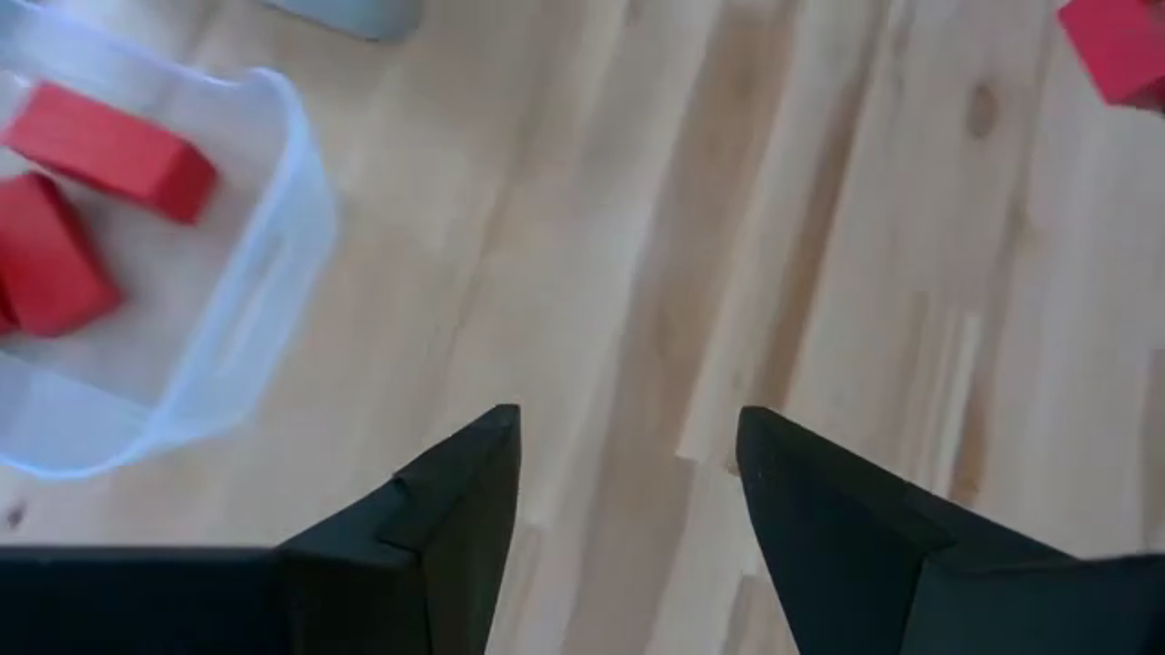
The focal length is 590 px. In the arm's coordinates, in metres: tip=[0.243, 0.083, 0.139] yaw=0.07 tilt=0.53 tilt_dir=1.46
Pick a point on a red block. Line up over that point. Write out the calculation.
Red block: at (102, 146)
Going straight down, the gripper lands at: (574, 435)
Offset right in the image: about -0.188 m
Offset up in the image: about 0.111 m
Image right, in the arm's axes = (cos(yaw), sin(yaw)) = (cos(0.07), sin(0.07)) = (0.998, 0.070)
Image up, in the arm's axes = (-sin(yaw), cos(yaw)) = (-0.070, 0.998)
Move = offset right * image right + offset up * image up = -0.188 * (0.998, 0.070) + 0.111 * (-0.070, 0.998) = (-0.195, 0.098) m
New position = tip + move = (0.243, 0.083) + (-0.195, 0.098) = (0.048, 0.181) m
Distance to move = sqrt((-0.195)^2 + 0.098^2) = 0.218 m
Already lined up (within 0.02 m)? 0.218 >= 0.02, so no
